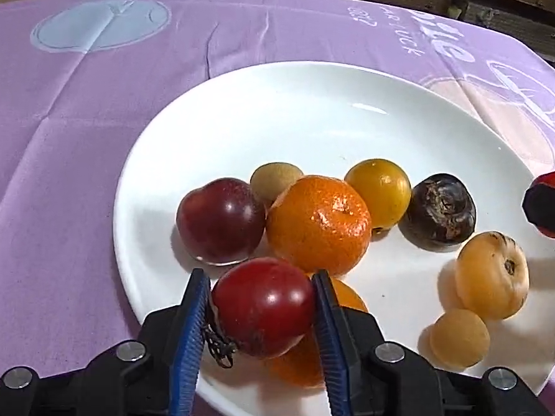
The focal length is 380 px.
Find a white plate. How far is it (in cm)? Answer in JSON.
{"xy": [322, 108], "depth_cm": 27.0}
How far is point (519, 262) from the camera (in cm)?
16.4
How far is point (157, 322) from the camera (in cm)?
9.2
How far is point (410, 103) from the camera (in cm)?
26.9
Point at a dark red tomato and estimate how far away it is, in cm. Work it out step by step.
Pixel: (263, 307)
Edge pixels: (219, 330), (312, 284)
Apparent size = √((312 - 219)² + (330 - 284)²) = 104 px
Actual size ≈ 2.9 cm
Depth = focal length × actual size / apparent size = 380 × 2.9 / 104 = 10.6 cm
